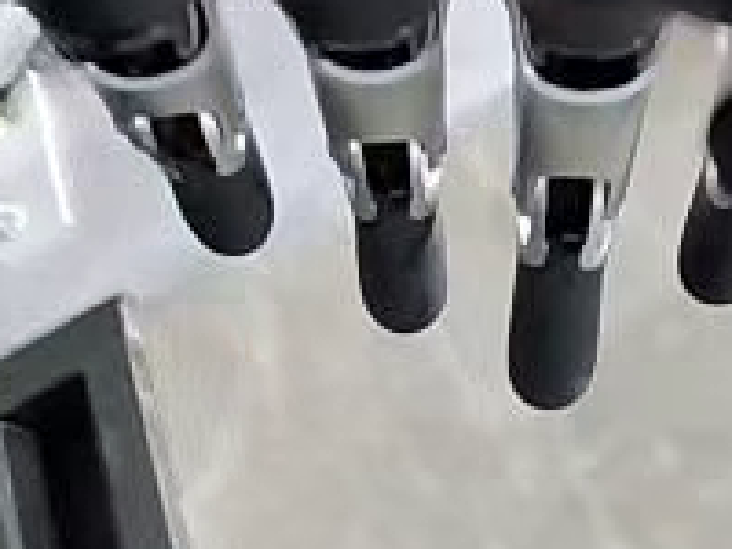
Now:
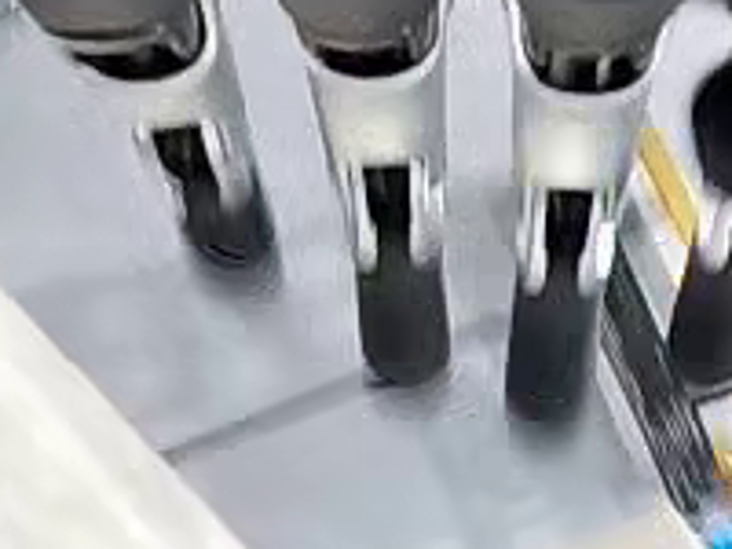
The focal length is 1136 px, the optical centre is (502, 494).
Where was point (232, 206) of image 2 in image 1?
on the gripper
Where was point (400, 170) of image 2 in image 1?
on the gripper
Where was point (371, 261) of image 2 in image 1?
on the gripper
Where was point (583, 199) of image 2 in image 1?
on the gripper
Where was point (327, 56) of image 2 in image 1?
on the gripper
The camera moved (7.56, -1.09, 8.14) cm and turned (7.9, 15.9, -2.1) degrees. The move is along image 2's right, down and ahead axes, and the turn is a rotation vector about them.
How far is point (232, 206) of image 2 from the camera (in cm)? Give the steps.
Same point in image 1: it moves with the camera, so can't triangulate
Depth ≈ 15.2 cm
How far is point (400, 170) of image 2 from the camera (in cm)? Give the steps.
Same point in image 1: it moves with the camera, so can't triangulate
Depth ≈ 14.0 cm
